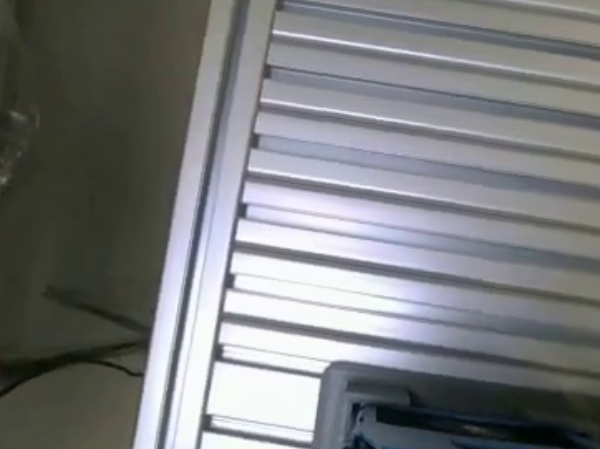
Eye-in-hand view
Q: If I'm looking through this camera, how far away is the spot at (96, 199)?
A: 129 cm.
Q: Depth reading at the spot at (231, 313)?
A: 37 cm.
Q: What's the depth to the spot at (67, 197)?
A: 130 cm.
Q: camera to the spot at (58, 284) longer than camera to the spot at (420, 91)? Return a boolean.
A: True
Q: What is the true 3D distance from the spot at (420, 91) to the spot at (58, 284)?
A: 107 cm.
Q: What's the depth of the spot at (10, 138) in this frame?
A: 121 cm.
